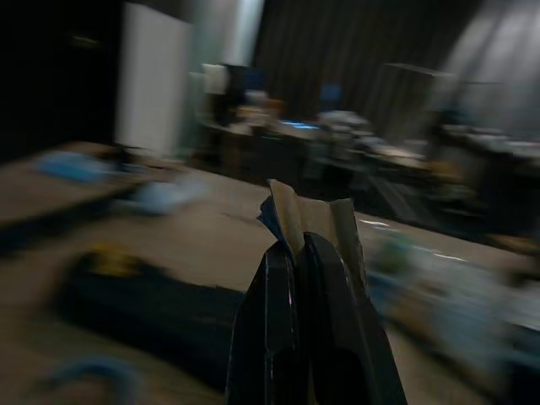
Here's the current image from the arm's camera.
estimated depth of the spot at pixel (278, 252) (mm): 86
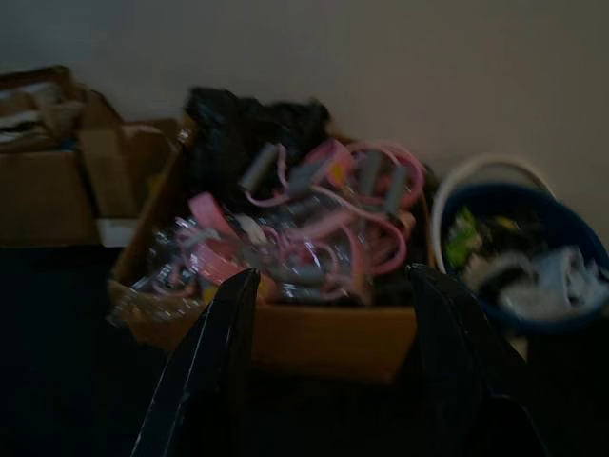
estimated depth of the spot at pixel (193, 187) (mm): 800
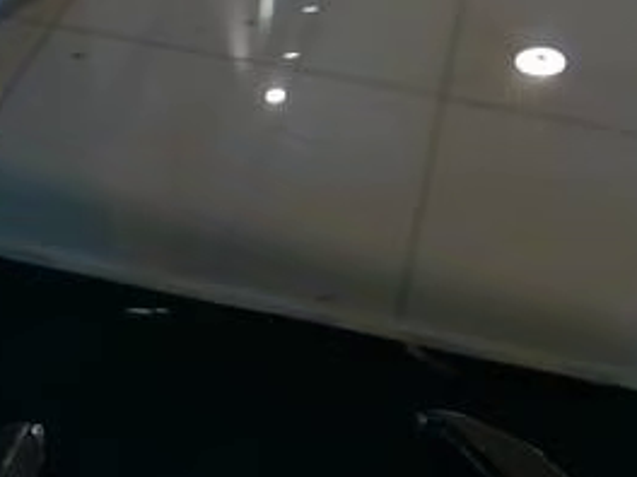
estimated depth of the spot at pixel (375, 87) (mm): 1344
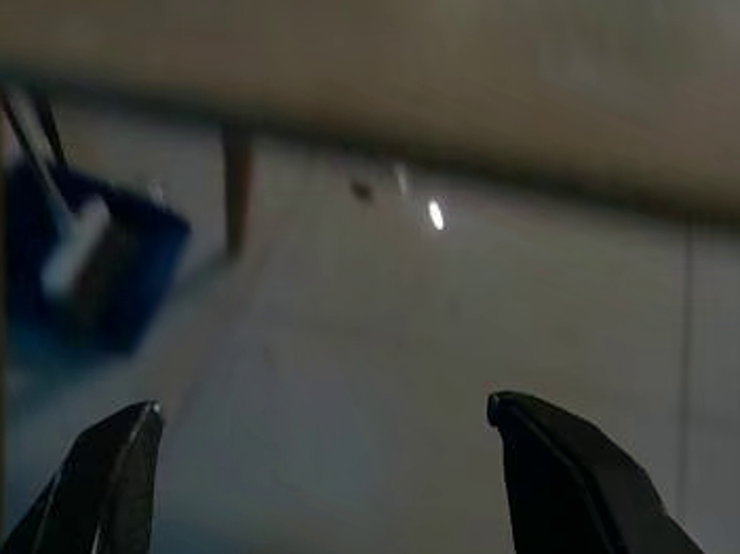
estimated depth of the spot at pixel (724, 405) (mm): 1041
